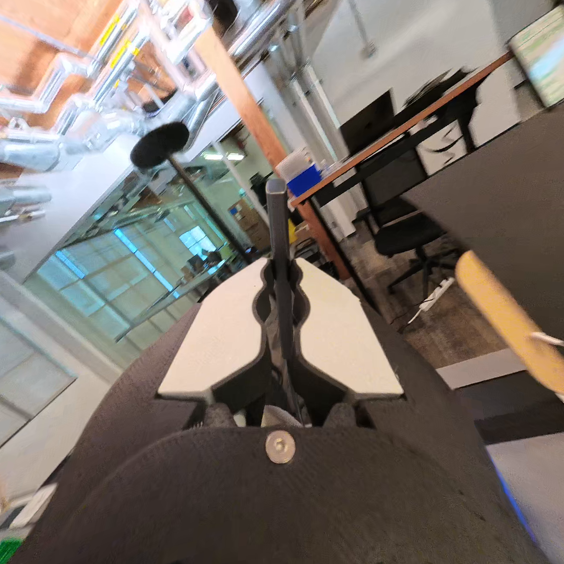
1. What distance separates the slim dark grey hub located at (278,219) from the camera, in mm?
About 107 mm
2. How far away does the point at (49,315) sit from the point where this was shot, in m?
About 3.759 m
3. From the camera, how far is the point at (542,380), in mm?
About 313 mm
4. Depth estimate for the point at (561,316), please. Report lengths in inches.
About 12.5 in
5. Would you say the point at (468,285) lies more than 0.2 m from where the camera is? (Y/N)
Y
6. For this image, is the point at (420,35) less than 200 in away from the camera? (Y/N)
Y
